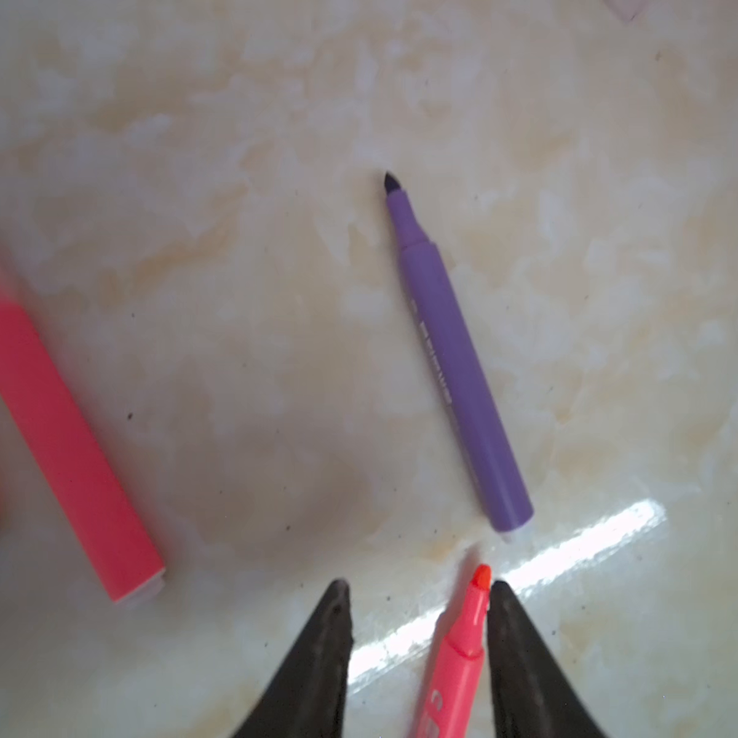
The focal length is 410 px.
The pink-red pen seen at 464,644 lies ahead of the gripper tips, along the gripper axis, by 1 inch.
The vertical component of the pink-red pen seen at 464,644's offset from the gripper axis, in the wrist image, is 2 inches down.
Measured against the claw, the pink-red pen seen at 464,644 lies right.
